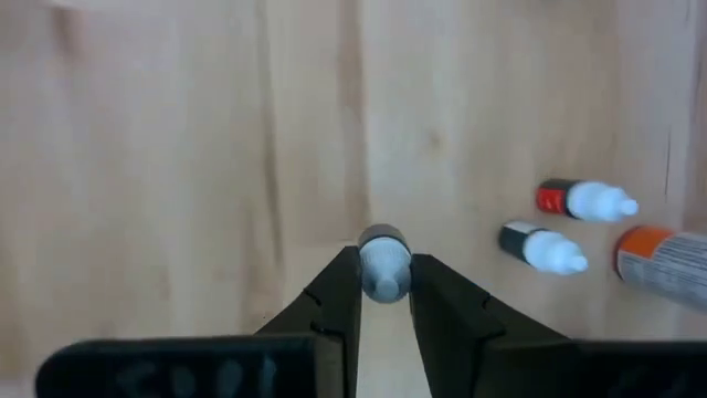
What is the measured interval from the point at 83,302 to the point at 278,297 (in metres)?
0.09

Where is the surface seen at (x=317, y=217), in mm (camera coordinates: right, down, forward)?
(-19, 7, 173)

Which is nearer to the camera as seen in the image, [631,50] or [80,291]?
[80,291]

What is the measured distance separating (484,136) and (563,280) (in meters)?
0.09

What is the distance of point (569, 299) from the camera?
195mm

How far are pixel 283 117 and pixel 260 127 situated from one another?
12mm

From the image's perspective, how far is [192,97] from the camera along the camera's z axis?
0.16 metres

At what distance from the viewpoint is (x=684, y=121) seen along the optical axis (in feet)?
0.63

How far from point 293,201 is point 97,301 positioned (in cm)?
10.1

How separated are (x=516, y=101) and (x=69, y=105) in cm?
20.6

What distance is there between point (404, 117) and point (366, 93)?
22 millimetres

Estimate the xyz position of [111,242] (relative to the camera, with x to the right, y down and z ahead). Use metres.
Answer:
(-0.112, 0.018, 0.162)

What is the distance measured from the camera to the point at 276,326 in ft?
0.20

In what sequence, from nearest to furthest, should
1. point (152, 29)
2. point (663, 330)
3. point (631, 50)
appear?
point (152, 29) < point (631, 50) < point (663, 330)

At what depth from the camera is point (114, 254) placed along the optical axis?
0.16m

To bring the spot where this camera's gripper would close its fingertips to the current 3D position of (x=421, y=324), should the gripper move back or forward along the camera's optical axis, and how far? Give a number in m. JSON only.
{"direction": "back", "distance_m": 0.023}

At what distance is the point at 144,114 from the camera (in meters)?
0.16

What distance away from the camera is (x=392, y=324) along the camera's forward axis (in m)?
0.18

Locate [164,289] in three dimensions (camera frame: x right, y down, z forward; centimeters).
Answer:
(-9.1, 4.1, 16.7)

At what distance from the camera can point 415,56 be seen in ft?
0.56

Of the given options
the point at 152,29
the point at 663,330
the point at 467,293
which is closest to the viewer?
the point at 467,293

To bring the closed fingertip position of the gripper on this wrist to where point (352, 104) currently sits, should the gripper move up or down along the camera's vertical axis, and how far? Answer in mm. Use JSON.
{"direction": "up", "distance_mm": 65}

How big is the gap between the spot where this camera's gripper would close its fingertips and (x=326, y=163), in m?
0.07

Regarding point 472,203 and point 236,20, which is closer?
point 236,20

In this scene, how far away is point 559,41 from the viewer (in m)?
0.18

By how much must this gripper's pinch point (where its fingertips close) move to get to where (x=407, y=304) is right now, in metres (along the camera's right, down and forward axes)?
(0.016, 0.033, 0.074)

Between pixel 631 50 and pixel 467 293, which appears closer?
pixel 467 293
